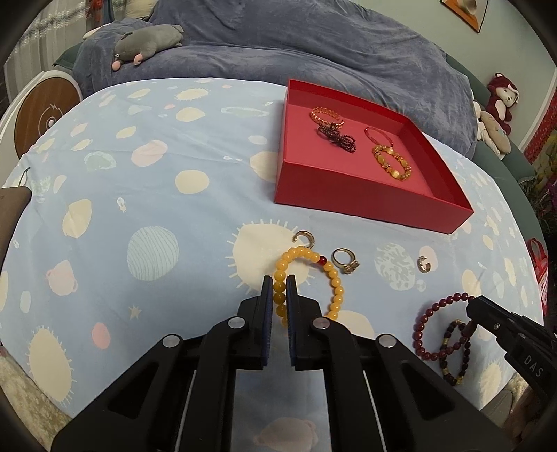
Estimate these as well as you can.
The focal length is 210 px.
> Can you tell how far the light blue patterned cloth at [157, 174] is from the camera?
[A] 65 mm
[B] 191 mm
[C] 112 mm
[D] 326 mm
B
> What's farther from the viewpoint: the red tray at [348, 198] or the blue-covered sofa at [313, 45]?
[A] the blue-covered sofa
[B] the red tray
A
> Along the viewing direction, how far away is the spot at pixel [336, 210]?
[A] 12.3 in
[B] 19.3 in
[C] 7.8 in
C
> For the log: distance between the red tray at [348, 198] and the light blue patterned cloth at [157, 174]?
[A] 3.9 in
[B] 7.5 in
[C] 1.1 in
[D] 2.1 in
B
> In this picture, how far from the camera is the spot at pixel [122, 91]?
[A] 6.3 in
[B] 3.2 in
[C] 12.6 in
C
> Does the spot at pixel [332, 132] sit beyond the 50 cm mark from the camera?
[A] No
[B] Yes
A
